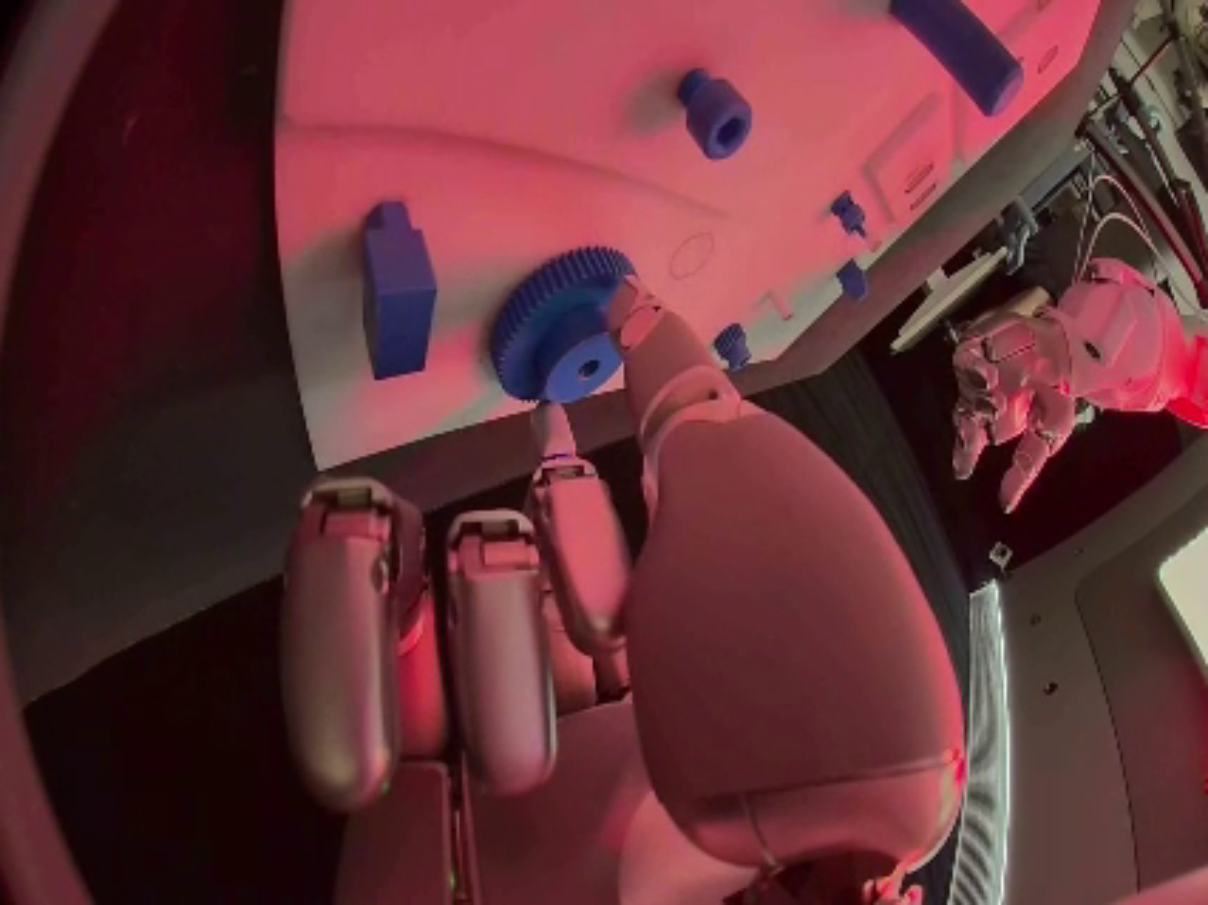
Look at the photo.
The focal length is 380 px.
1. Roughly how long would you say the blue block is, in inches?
1.2 inches
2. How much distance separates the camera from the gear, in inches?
4.7 inches
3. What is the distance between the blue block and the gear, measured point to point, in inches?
2.5 inches
